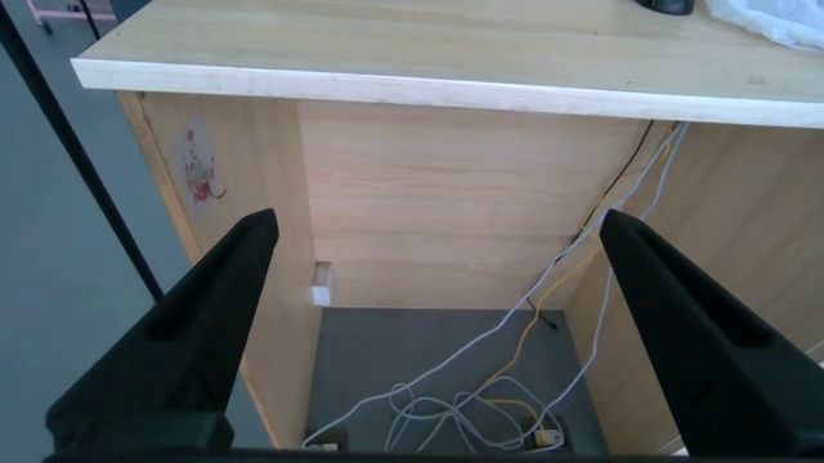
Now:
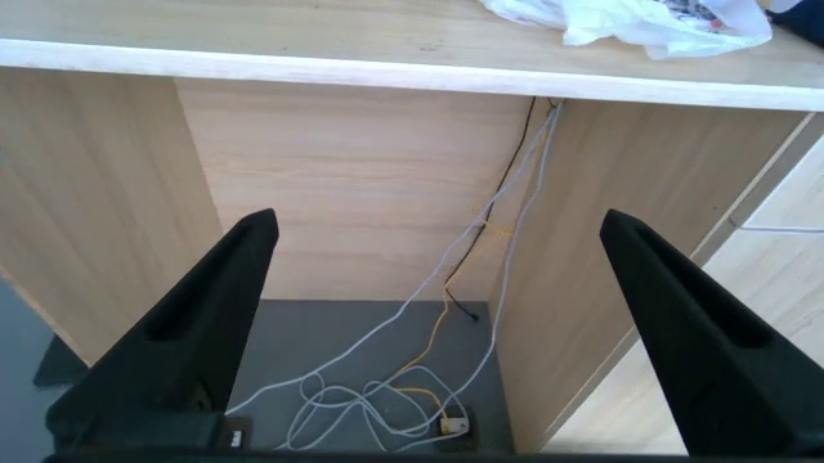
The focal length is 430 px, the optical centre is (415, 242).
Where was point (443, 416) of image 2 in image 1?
[540, 428]
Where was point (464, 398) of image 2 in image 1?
[556, 410]
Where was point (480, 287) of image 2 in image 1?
[561, 296]
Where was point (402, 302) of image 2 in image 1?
[478, 311]
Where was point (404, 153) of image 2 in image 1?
[515, 164]
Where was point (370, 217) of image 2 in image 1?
[465, 228]
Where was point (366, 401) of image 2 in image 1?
[458, 413]
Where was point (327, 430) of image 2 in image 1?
[424, 442]
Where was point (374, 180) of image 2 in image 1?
[477, 191]
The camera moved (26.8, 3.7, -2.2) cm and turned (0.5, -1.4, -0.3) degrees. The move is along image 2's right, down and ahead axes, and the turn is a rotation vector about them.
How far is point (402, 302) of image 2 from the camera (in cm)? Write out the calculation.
Match in image 1: (478, 311)
Lens distortion: small
Without the rotation = (478, 311) rotated by (-0.5, 1.4, 0.3) degrees = (488, 315)
Shift in x = 488 - 402 = 86 px
Pixels from centre = 488 - 415 = 73 px
Depth = (focal length * move right - pixels from centre * move ahead) / shift = (430 * 26.8 - 73 * (-2.2)) / 86 = (11524 - (-160.6)) / 86 = 11684.6 / 86 = 135.9 cm
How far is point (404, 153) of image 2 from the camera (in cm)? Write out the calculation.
Match in image 1: (515, 164)
Lens distortion: small
Without the rotation = (515, 164) rotated by (-0.5, 1.4, 0.3) degrees = (526, 168)
Shift in x = 526 - 404 = 122 px
Pixels from centre = 526 - 415 = 111 px
Depth = (focal length * move right - pixels from centre * move ahead) / shift = (430 * 26.8 - 111 * (-2.2)) / 122 = (11524 - (-244.2)) / 122 = 11768.2 / 122 = 96.5 cm
